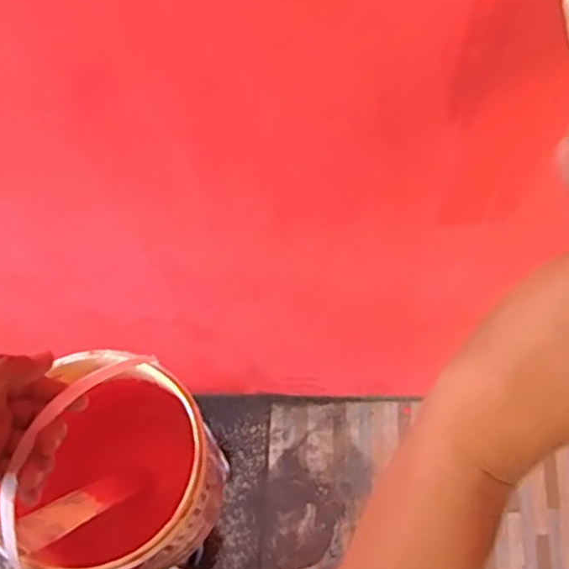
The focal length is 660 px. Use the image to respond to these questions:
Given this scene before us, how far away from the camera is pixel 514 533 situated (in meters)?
1.217

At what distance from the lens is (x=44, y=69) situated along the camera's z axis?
392 mm

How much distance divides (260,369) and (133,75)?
0.775 meters

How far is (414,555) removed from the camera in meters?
0.228

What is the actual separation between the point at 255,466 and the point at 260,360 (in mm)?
344

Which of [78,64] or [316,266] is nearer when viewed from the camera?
[78,64]

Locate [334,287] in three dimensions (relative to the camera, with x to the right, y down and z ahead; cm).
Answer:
(5.4, 0.3, 70.1)

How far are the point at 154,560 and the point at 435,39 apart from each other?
19.45 inches

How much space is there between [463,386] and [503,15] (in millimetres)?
207

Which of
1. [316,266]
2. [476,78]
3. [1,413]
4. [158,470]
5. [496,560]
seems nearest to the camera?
[476,78]

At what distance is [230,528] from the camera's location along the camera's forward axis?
127.1cm

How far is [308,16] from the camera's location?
34.3 cm

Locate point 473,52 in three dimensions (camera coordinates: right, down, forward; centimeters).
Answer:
(10.5, -12.8, 35.3)

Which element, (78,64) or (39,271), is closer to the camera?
(78,64)

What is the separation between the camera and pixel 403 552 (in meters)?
0.232

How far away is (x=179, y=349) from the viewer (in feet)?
3.247

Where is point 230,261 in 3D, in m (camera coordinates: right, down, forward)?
(-0.051, -0.023, 0.658)

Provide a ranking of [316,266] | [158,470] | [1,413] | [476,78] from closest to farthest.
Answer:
[476,78] → [1,413] → [316,266] → [158,470]

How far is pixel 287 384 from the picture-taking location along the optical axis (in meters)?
1.221

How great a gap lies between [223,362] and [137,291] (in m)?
0.338

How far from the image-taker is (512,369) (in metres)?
0.203

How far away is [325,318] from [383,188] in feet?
1.089

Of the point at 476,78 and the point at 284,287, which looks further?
the point at 284,287
